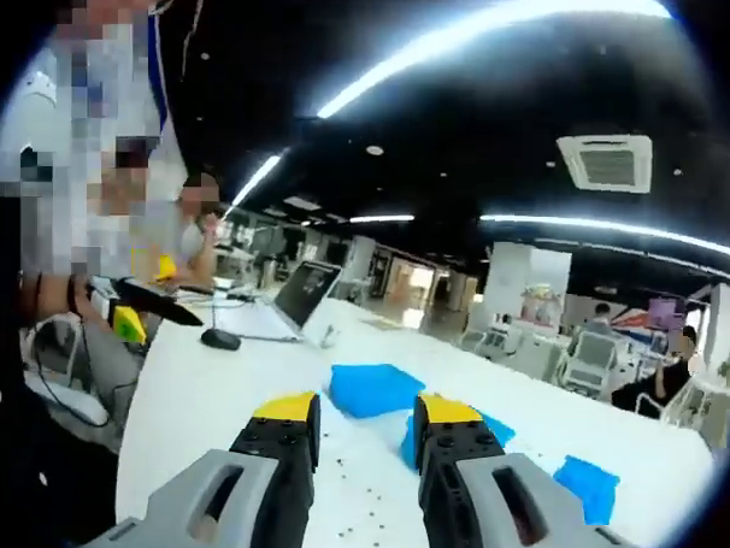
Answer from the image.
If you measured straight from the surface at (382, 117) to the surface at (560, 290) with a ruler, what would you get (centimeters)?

345.4

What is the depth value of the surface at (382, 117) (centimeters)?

236.1

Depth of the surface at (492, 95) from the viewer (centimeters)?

151.6

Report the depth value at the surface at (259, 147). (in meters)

3.557

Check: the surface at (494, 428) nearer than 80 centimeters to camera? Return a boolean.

true

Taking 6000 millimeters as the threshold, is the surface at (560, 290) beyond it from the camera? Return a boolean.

false

